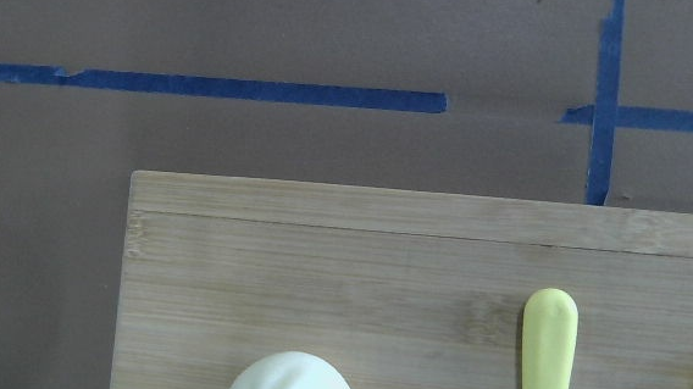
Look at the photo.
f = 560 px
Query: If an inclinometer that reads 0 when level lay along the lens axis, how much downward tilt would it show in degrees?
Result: Roughly 86 degrees
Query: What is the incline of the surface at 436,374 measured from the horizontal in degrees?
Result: Roughly 0 degrees
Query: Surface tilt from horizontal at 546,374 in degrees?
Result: Roughly 5 degrees
